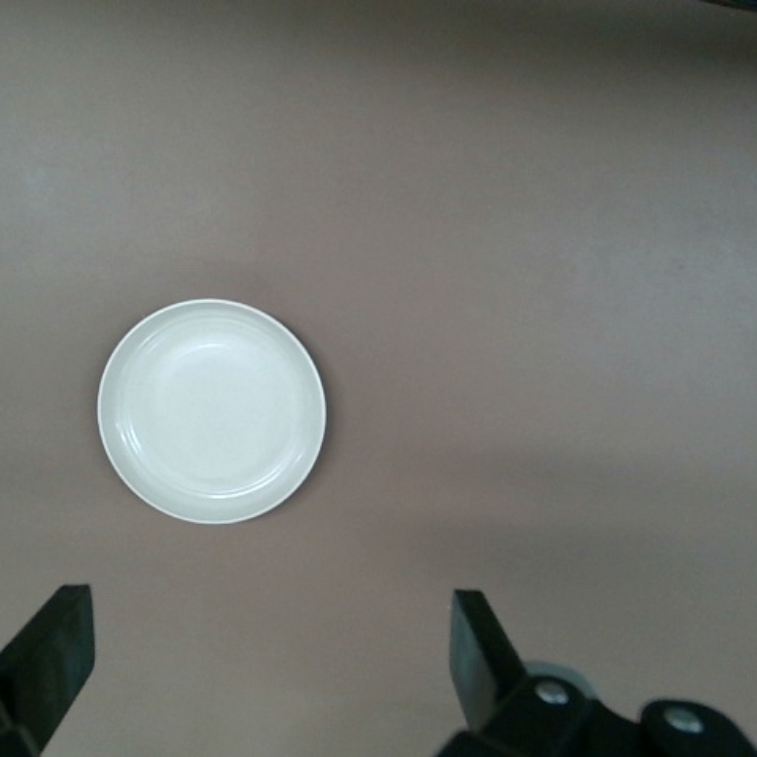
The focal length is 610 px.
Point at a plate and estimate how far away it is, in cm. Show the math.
Location: (210, 402)
Opposite edges: (98, 411), (325, 411)
Size in pixels = 325 − 98 = 227 px
Physical size ≈ 19.9 cm
Depth = focal length × physical size ÷ size in pixels = 610 × 19.9 ÷ 227 = 53.5 cm
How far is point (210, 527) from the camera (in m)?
0.569
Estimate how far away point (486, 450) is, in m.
0.558
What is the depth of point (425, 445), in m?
0.558
